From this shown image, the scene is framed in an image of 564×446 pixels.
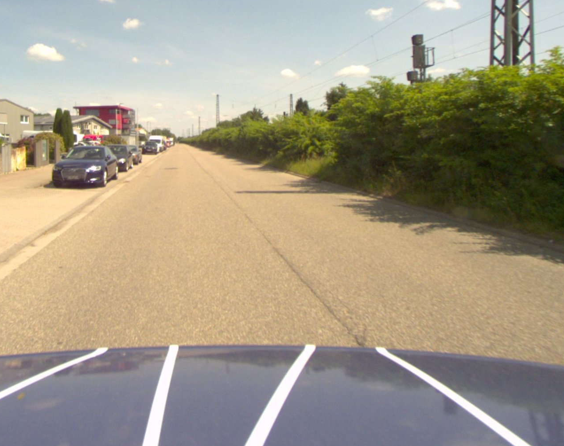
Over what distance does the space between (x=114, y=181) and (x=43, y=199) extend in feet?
17.5

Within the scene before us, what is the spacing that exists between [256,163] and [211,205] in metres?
15.2

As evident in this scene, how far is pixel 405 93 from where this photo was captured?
13.0 metres

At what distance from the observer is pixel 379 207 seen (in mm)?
10153

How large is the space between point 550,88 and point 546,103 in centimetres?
42

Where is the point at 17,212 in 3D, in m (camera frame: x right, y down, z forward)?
(-6.19, -0.13, 8.36)

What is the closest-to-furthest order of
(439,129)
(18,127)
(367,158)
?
(439,129) < (367,158) < (18,127)

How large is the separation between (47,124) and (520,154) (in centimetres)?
7064

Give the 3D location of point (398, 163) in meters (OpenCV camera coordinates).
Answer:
(2.85, -1.66, 11.72)

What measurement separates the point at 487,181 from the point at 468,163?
19.2 inches

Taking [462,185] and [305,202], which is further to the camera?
[305,202]

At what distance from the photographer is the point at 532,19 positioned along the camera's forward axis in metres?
10.8

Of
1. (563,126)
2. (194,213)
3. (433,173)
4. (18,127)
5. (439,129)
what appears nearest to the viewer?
(563,126)

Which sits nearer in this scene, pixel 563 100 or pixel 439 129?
pixel 563 100

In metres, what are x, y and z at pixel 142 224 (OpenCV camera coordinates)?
(-2.81, 0.08, 7.82)

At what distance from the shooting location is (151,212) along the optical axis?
30.4 ft

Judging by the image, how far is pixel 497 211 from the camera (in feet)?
23.7

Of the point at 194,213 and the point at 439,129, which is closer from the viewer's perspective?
the point at 439,129

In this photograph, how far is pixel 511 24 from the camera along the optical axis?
419 inches

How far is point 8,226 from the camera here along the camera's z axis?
6.97m

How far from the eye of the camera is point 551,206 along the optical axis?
7114mm

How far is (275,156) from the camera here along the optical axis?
2439 centimetres

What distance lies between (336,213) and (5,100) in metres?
56.1
